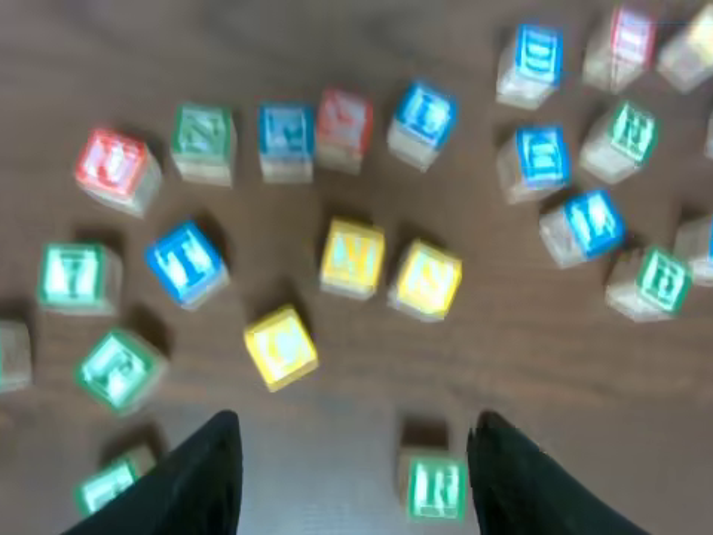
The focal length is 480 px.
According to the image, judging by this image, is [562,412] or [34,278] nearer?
[34,278]

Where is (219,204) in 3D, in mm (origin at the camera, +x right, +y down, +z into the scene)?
(-83, -38, 289)

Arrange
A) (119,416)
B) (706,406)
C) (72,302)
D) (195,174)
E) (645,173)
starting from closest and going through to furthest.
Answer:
1. (72,302)
2. (119,416)
3. (195,174)
4. (706,406)
5. (645,173)

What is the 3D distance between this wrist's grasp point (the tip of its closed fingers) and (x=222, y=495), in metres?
0.026

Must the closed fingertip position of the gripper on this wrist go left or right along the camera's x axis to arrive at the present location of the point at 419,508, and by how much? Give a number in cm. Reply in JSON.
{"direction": "right", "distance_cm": 3.4}

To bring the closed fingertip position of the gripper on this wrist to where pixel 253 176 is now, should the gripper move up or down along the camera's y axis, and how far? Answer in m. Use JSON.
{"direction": "up", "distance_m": 0.090}

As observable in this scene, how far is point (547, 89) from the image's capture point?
1.032 ft

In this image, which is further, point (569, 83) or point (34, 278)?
point (569, 83)

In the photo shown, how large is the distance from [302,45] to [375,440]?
25.3 cm

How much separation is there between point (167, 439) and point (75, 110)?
0.202 meters

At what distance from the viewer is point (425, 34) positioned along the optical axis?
0.330 metres

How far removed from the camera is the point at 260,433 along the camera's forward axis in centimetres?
26.9

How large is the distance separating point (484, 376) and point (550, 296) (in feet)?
0.222

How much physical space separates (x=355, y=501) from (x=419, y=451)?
0.150 ft

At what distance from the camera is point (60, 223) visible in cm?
27.5

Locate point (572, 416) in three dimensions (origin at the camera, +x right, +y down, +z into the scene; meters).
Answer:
(0.132, 0.092, 0.296)

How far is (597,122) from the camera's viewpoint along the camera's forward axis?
328 millimetres

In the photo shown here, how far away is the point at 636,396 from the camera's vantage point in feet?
0.997

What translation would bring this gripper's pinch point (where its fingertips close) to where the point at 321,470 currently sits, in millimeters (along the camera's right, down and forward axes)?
(-18, 80, 175)

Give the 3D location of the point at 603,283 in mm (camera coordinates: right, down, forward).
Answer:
(161, 10, 315)

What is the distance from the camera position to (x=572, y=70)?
1.119 feet

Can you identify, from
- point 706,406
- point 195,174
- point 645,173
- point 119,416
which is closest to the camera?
point 119,416

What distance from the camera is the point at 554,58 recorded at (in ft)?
0.999

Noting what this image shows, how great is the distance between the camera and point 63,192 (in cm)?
27.8

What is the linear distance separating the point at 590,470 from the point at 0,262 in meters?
0.365

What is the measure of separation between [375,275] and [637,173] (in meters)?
0.209

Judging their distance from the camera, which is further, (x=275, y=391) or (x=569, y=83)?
(x=569, y=83)
